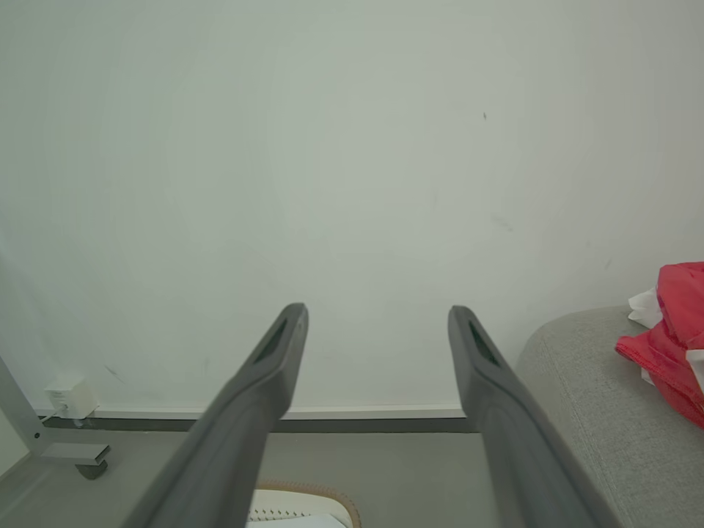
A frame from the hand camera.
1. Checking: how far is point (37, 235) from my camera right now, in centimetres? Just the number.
78.3
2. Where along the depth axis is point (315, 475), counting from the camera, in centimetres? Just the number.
68.3
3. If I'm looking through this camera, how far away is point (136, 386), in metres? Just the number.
0.873
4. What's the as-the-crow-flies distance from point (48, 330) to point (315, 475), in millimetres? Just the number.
726
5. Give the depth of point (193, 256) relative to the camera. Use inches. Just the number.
27.9
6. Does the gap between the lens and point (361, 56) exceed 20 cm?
yes
